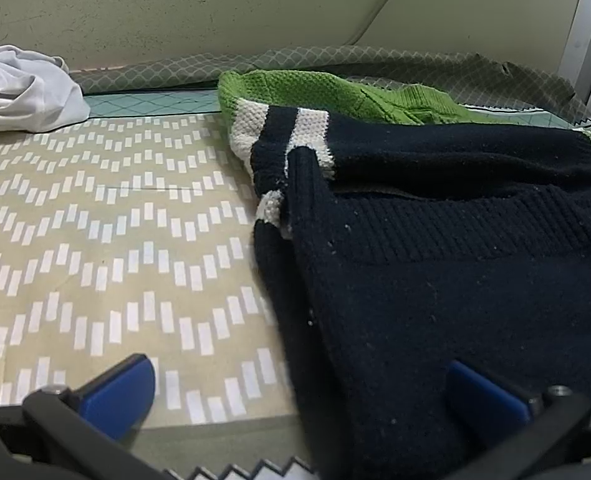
Camera-wise, the surface at (15, 373) or the surface at (25, 207), which is closer?
Comparing how far the surface at (15, 373) and the surface at (25, 207) are from the camera, the nearer is the surface at (15, 373).
Which object lies further away from the lens, the surface at (517, 206) or the surface at (35, 335)?
Of the pair the surface at (517, 206) and the surface at (35, 335), the one farther out is the surface at (517, 206).
Camera distance of the surface at (34, 216)? Round it.
The range from the camera to the surface at (34, 216) is 21 cm.
